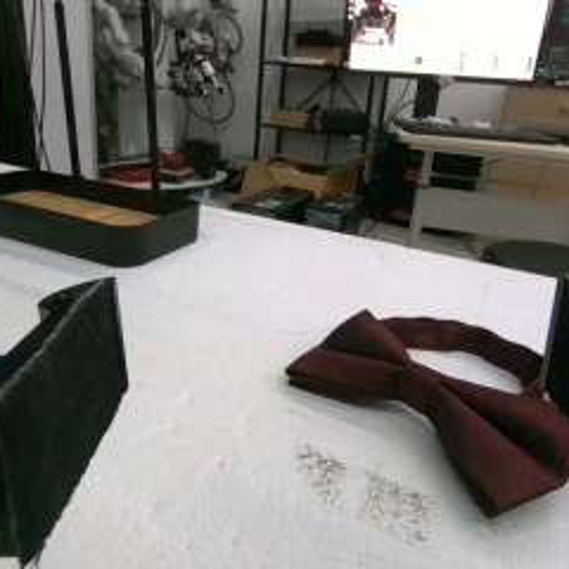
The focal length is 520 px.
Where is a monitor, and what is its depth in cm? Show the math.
Location: (470, 41)
Opposite edges: (347, 41), (539, 41)
Size in pixels = 539 − 347 = 192 px
True size ≈ 57.6 cm
Distance from the camera = focal length × true size ÷ size in pixels = 520 × 57.6 ÷ 192 = 156.0 cm
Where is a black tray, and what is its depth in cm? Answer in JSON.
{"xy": [122, 245], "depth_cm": 34.9}
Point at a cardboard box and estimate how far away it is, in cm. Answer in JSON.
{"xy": [271, 171], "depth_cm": 273.4}
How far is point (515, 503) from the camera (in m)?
0.16
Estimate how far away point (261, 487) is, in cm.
17.7
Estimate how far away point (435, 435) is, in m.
0.21
